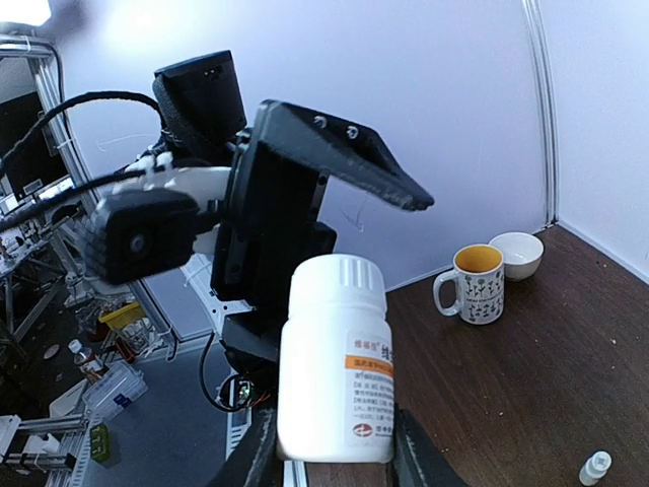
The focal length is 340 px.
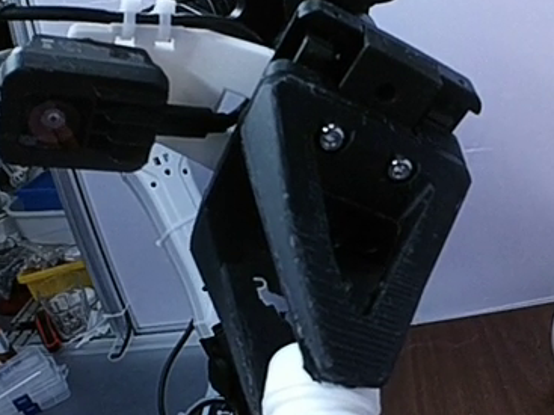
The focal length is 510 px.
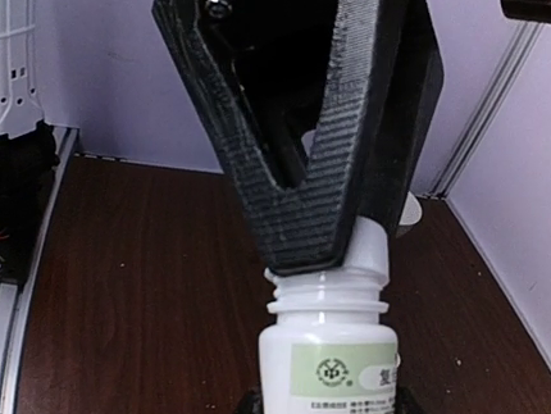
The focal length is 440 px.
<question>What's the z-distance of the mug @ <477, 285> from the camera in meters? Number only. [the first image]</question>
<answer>0.517</answer>
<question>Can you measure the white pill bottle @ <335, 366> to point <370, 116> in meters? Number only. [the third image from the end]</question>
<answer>0.619</answer>
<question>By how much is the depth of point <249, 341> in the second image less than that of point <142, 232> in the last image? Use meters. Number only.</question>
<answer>0.422</answer>
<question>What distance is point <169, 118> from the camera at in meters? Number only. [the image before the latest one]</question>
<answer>0.168</answer>
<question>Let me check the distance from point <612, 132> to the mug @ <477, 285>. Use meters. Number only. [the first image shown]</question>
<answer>0.438</answer>
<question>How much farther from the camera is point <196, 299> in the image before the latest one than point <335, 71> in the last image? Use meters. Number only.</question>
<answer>0.384</answer>
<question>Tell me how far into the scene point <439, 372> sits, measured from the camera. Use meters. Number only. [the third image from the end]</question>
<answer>0.507</answer>
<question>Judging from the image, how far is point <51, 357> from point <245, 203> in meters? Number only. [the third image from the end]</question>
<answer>3.262</answer>
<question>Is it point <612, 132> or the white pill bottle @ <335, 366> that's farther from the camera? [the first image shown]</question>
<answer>point <612, 132></answer>
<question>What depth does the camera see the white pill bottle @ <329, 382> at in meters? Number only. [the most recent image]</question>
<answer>0.074</answer>
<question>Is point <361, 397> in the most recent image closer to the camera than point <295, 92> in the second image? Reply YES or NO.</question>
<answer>YES.</answer>
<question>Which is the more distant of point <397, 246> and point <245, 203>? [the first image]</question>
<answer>point <397, 246></answer>
